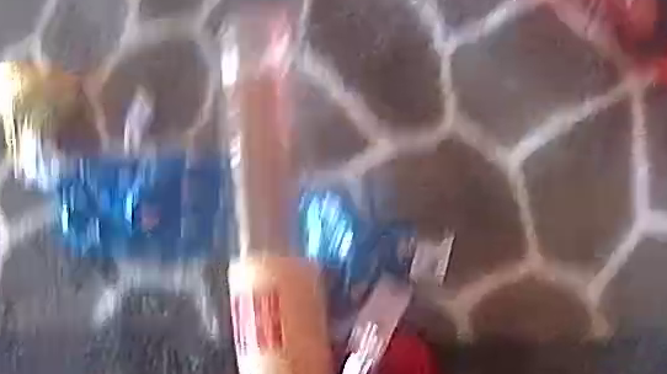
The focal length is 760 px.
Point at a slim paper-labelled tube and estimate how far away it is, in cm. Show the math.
Location: (275, 290)
Endpoints: (230, 294), (320, 282)
Size in the image = √((320 − 230)² + (294 − 282)²) = 91 px
True size ≈ 1.5 cm
Distance from the camera = focal length × true size / size in the image = 760 × 1.5 / 91 = 12.5 cm
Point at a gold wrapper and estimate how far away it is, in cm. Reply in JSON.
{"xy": [36, 96], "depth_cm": 14.3}
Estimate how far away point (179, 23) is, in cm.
16.1
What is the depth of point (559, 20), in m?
0.153
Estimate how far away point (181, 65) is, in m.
0.157
